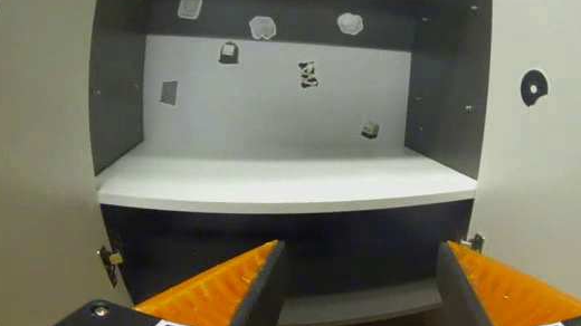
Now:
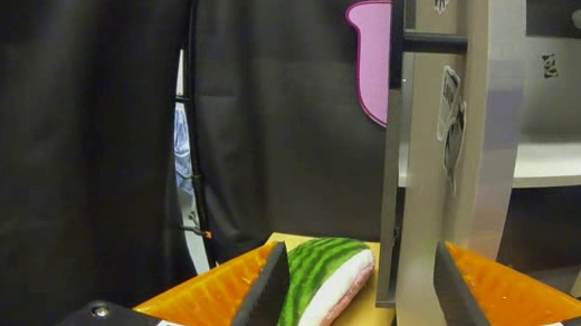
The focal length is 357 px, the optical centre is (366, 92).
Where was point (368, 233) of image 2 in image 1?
hidden
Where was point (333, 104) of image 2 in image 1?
hidden
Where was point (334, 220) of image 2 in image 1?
hidden
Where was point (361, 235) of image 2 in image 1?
hidden
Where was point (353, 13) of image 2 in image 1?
hidden
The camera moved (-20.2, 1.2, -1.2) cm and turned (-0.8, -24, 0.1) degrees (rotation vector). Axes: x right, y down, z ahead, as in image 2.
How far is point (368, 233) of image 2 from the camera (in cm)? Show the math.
Match in image 1: hidden, so can't triangulate
Estimated depth: about 76.9 cm
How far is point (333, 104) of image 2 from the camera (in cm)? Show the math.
Match in image 1: hidden, so can't triangulate
Estimated depth: about 73.8 cm
